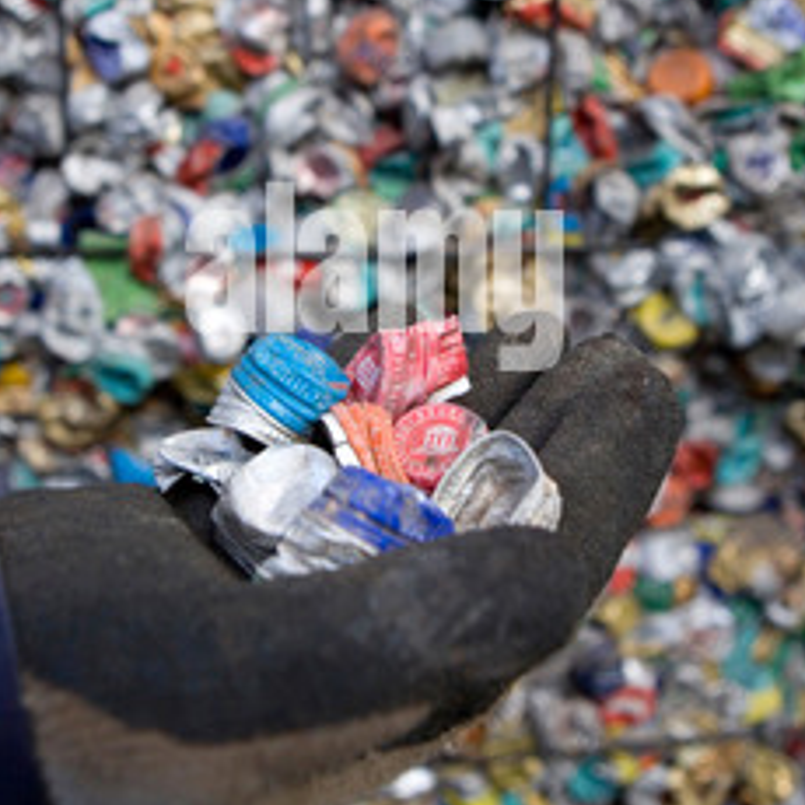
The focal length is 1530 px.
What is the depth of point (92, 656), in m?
0.398
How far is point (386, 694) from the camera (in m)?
0.398
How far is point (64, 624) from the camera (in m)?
0.402
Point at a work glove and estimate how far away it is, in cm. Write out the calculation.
Pixel: (323, 649)
Edges: (36, 747), (666, 467)
Size in the image = √((666 − 36)² + (747 − 467)²) = 689 px
Real size ≈ 18.0 cm
Distance from the camera = focal length × real size ÷ size in the image = 1530 × 18.0 ÷ 689 = 40.0 cm
